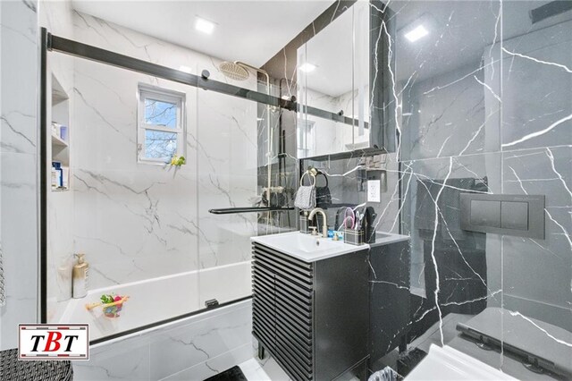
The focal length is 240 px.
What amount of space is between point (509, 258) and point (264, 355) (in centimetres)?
167

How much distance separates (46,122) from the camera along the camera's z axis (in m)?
1.19

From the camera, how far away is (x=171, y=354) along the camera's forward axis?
1491mm

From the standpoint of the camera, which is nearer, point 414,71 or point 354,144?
point 414,71

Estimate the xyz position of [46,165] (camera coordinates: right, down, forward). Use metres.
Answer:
(-1.17, -0.12, 1.19)

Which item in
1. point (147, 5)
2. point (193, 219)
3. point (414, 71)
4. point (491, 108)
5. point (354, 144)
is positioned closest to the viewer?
point (491, 108)

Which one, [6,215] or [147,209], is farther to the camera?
[147,209]

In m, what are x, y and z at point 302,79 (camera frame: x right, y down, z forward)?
(0.13, -0.87, 1.90)

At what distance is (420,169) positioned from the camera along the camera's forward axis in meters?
1.23

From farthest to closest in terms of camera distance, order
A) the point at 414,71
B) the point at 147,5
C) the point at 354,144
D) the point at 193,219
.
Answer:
the point at 193,219 > the point at 147,5 > the point at 354,144 > the point at 414,71

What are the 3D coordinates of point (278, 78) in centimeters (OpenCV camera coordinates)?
(-7, -107, 230)

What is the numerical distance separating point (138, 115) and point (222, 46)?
99 cm

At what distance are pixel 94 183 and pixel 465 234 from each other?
248cm

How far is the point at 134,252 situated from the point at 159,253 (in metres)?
0.19

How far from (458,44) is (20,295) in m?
2.23

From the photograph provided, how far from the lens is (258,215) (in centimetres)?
215

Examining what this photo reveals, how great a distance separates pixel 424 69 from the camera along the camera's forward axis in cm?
122

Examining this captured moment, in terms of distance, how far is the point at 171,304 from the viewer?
189 cm

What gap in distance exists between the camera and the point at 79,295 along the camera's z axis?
1797mm

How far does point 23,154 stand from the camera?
106 cm

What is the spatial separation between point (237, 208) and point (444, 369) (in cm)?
167

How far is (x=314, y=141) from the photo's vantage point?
6.03 feet

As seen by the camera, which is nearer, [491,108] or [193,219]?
[491,108]
